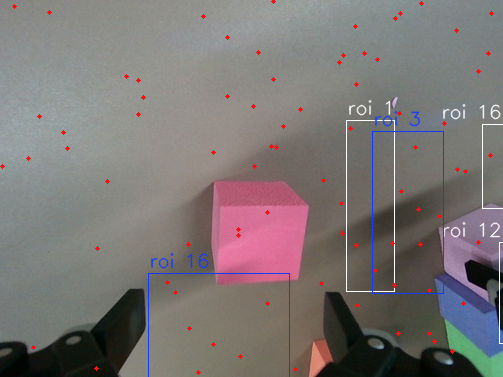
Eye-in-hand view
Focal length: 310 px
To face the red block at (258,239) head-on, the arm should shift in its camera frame up.
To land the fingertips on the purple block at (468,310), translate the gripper 227 mm right, 71 mm down and 137 mm forward.
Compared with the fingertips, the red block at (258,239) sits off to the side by 14 mm right.
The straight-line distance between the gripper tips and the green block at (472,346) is 321 mm.
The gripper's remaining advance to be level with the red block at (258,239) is 46 mm.
